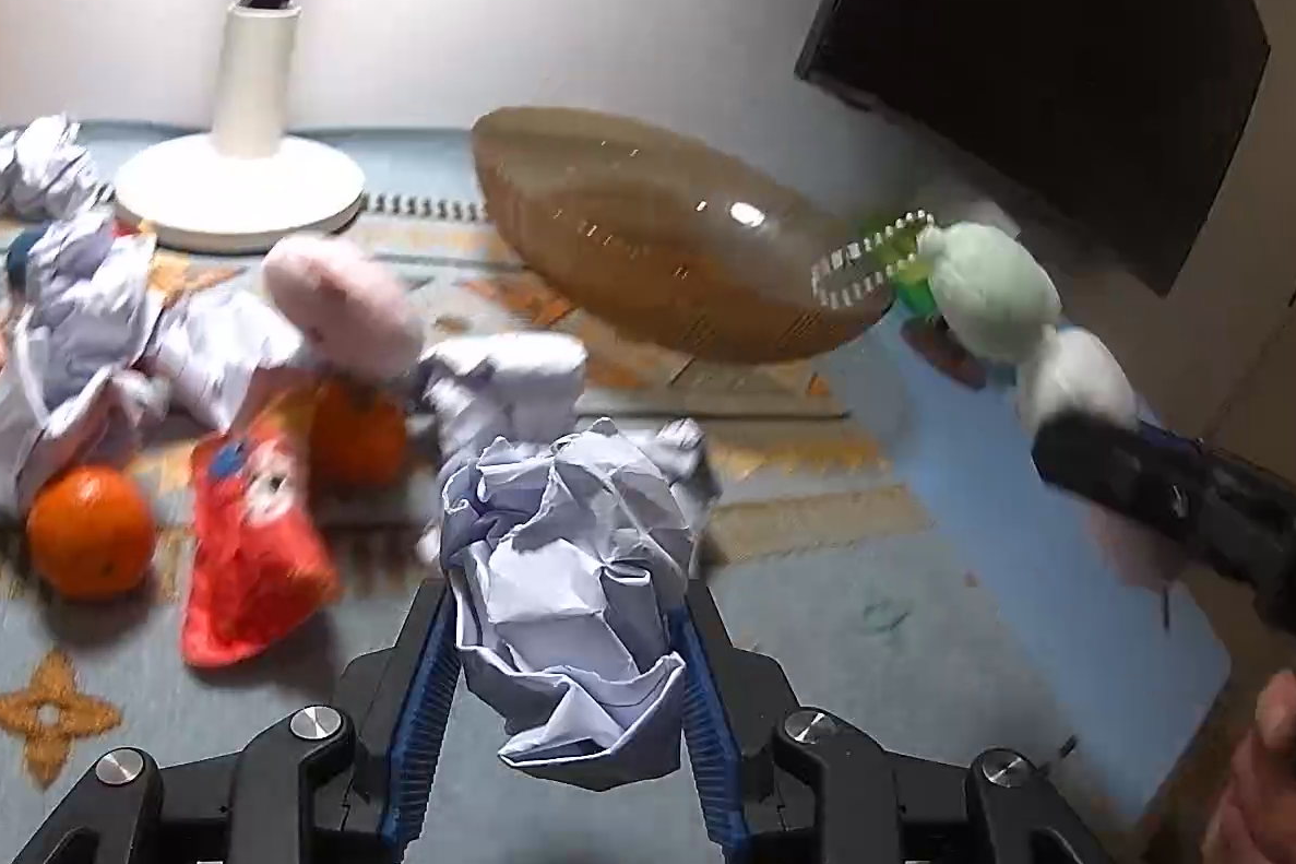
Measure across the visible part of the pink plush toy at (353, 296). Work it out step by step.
True span ≈ 3.1 cm
Endpoints: (308, 340), (385, 267)
Span in the image = √((385 − 308)² + (340 − 267)²) = 106 px
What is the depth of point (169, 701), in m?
0.151
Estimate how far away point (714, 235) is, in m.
0.488
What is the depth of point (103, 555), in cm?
15.0
